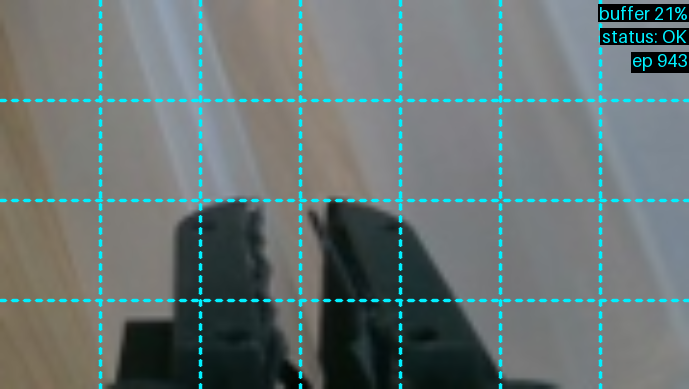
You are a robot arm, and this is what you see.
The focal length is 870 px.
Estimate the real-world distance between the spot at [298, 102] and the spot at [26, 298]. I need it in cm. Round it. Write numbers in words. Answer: Nine centimetres.
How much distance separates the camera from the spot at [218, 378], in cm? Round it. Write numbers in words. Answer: Eight centimetres.
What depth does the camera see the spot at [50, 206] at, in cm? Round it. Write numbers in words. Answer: Twenty centimetres.
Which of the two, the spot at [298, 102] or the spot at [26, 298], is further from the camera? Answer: The spot at [298, 102].
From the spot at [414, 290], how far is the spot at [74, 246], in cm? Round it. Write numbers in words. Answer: Thirteen centimetres.
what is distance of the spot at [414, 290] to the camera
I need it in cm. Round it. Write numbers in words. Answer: Nine centimetres.
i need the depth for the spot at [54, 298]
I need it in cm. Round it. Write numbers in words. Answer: Nineteen centimetres.
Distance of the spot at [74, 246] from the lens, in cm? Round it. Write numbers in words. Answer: Twenty centimetres.
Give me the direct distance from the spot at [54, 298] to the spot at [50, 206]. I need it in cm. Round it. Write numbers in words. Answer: Two centimetres.
